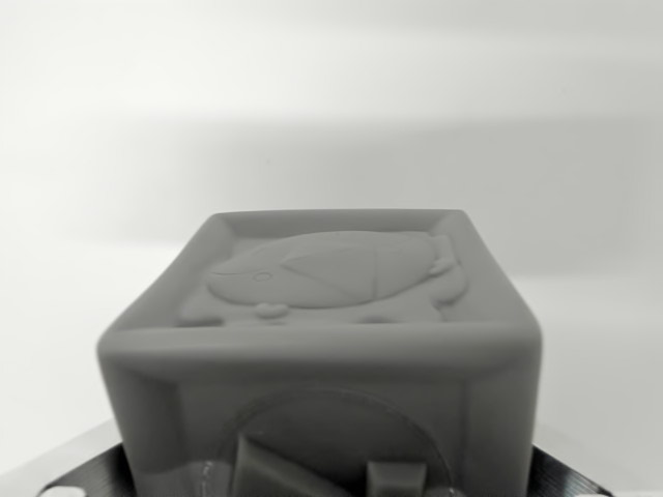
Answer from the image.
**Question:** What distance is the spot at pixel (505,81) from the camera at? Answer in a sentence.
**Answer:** It's 18.1 cm away.

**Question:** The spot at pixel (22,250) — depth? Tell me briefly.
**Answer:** Maybe 20.1 cm.

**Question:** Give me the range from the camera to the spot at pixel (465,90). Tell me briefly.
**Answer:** Roughly 18.2 cm from the viewpoint.

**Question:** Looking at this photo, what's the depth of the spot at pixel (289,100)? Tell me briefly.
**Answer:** Approximately 18.4 cm.

